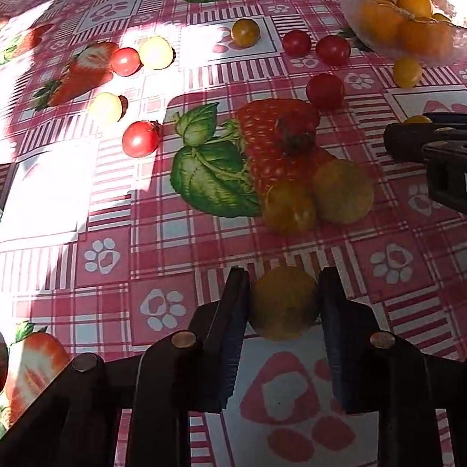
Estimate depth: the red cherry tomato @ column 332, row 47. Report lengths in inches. 7.9 in.
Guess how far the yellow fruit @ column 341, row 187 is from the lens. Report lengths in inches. 5.1 in.
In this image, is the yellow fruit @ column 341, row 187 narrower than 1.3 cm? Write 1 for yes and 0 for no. 0
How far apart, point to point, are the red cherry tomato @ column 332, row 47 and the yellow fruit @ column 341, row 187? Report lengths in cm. 11.6 cm.
